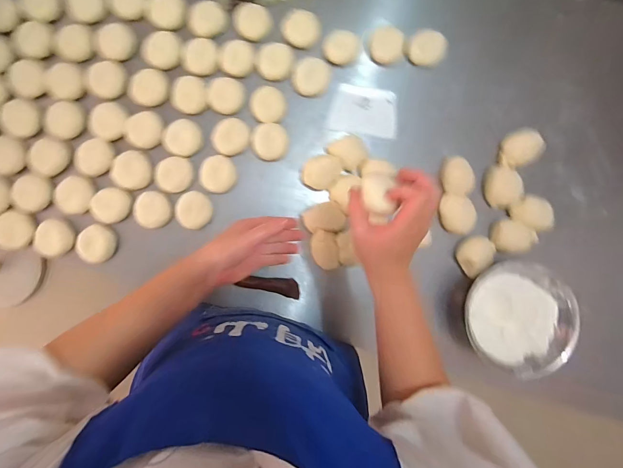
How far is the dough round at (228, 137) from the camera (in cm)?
59.3
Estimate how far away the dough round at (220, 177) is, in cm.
59.5
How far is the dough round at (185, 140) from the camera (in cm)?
60.7
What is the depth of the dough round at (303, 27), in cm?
61.4
